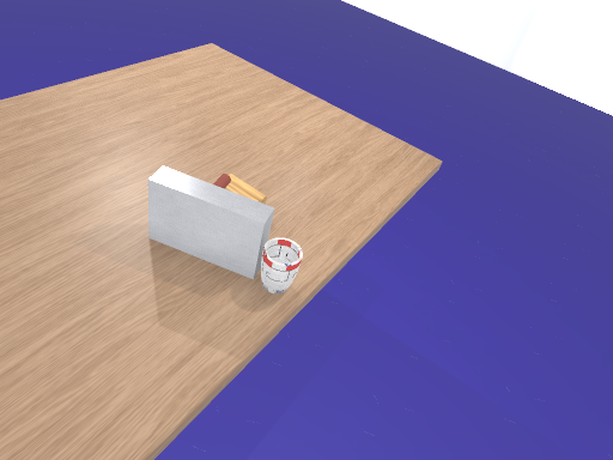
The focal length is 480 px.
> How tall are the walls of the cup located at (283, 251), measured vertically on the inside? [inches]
Approx. 2.9 inches
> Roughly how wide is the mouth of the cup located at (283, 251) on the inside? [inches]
Approx. 2.2 inches
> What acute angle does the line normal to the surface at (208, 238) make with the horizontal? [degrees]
Approx. 0 deg
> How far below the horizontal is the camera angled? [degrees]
Approx. 41 deg
